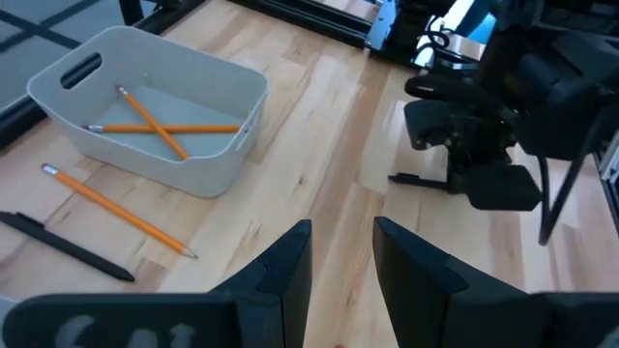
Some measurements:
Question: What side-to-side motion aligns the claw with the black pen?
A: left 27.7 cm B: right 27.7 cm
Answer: A

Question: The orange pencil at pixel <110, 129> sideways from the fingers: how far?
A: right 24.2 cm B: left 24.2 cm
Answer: B

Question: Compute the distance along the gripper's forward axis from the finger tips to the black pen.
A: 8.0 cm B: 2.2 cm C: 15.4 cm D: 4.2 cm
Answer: C

